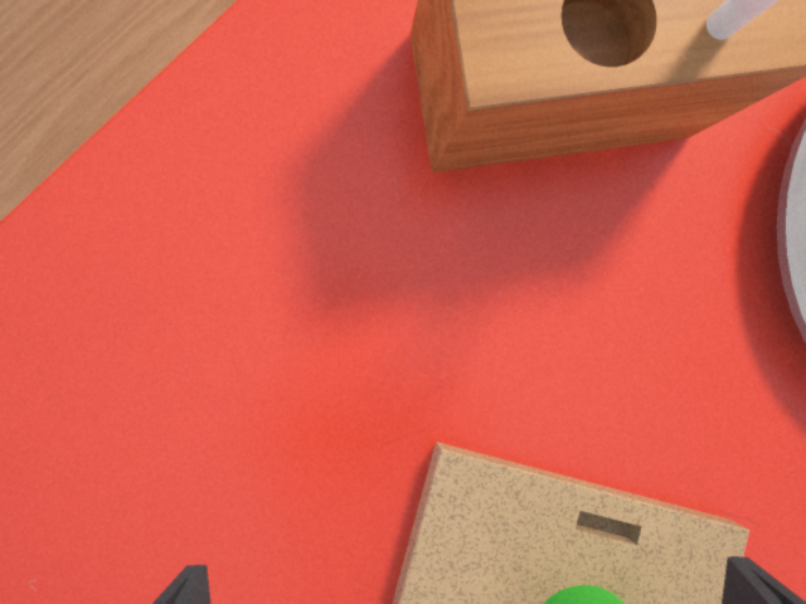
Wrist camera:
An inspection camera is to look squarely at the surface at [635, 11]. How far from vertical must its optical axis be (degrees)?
90
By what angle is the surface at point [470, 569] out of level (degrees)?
0
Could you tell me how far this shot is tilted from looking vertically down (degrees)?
5
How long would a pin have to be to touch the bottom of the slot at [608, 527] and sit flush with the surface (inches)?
0.3
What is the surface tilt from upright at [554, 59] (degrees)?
90
